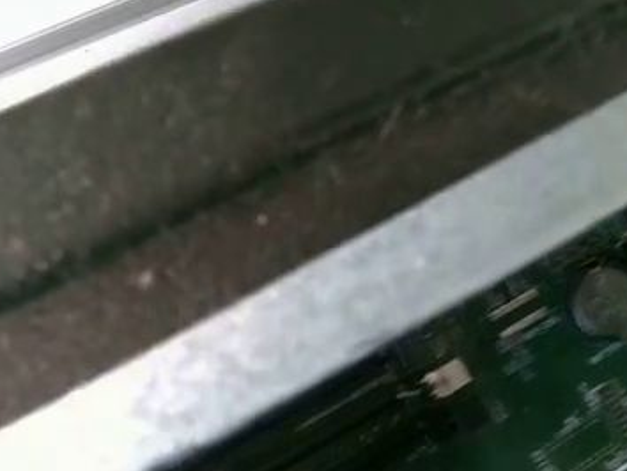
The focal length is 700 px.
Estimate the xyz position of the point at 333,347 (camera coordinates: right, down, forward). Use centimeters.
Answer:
(0.1, 0.6, 3.5)

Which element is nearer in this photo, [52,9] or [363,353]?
[363,353]

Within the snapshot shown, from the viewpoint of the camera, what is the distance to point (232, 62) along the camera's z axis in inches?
1.37

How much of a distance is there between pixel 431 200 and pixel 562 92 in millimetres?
10

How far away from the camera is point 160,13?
8.47 inches

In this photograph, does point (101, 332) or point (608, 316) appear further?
point (608, 316)

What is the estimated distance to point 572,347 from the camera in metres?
0.19

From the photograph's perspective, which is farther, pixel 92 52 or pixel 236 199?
pixel 92 52

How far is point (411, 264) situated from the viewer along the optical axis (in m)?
0.04

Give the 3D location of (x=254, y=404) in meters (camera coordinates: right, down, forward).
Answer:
(-0.003, 0.008, 0.033)

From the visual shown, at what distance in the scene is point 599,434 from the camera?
18.9 centimetres

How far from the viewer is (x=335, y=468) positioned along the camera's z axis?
17.5 centimetres

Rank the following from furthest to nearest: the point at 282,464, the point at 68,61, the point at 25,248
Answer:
1. the point at 68,61
2. the point at 282,464
3. the point at 25,248

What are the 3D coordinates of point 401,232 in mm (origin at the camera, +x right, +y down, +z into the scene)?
(4, 0, 36)

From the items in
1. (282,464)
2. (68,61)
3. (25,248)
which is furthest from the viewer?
(68,61)

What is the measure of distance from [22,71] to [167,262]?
7.69 inches

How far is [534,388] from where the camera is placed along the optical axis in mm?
189

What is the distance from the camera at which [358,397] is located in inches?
7.04

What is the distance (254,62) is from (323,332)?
0.045 feet

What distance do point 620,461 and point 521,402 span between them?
0.03m

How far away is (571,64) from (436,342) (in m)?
0.15

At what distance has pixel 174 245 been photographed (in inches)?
1.32
